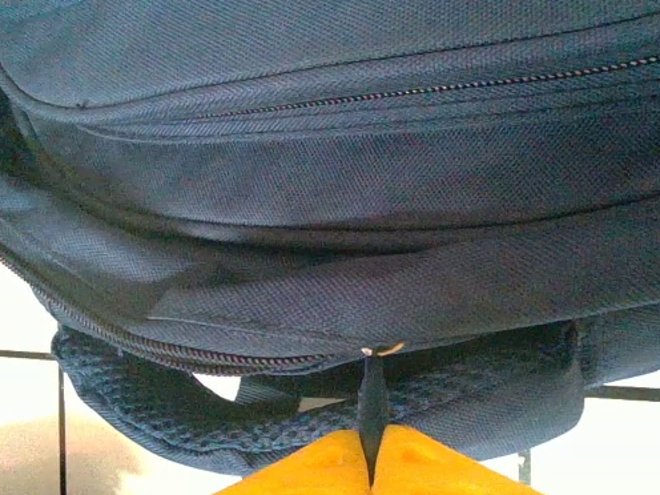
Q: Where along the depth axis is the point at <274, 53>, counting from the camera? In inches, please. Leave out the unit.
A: 5.0
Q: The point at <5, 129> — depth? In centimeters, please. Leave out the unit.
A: 18.4
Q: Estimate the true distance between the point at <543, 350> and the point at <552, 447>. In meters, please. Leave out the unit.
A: 0.044
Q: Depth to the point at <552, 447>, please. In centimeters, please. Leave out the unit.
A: 14.8
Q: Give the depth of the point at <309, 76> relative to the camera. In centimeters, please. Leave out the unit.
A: 12.4
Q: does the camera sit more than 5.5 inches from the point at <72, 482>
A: Yes.
